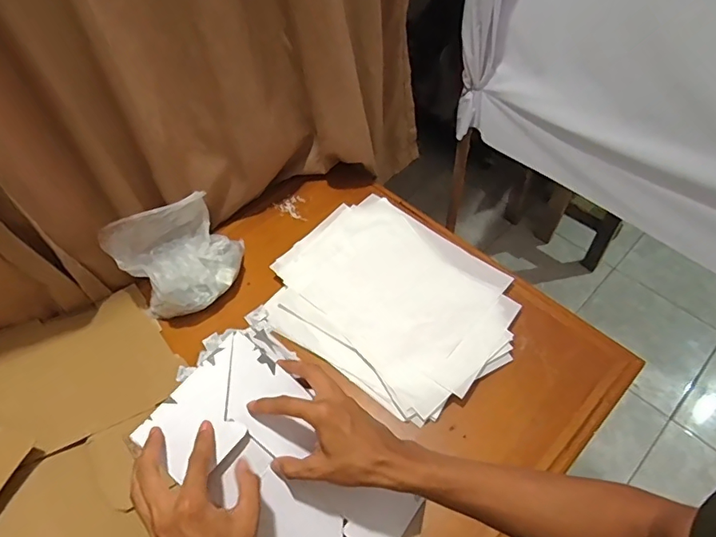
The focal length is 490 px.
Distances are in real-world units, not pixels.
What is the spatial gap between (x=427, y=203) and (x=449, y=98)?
19.72 inches

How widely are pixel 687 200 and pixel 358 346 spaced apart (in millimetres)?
709

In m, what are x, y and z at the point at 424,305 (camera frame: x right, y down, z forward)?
(0.121, 0.068, 0.891)

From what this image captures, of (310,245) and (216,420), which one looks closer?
(216,420)

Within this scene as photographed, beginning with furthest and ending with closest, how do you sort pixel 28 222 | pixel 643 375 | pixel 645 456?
1. pixel 643 375
2. pixel 645 456
3. pixel 28 222

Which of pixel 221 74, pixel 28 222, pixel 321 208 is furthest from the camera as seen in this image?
pixel 321 208

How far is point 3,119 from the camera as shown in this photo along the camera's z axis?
63.8cm

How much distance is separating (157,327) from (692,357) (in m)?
1.744

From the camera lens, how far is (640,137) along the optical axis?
965 mm

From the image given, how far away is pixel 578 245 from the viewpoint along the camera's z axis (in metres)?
1.831

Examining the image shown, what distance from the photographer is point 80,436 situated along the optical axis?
2.434 ft

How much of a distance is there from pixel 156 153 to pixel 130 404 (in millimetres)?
420

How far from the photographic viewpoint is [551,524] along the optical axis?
1.421ft

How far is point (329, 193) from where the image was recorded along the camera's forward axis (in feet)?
3.588

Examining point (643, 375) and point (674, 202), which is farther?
point (643, 375)

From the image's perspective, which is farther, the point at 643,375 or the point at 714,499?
the point at 643,375

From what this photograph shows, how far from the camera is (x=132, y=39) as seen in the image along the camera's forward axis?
685 millimetres

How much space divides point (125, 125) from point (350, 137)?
15.69 inches

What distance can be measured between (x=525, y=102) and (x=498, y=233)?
891 millimetres

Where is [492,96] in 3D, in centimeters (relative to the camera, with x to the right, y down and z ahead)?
(31.0, -39.6, 112.7)

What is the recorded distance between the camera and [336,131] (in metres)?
0.927

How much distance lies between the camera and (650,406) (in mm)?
1555

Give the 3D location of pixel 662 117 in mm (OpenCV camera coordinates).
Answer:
(572, -285, 922)
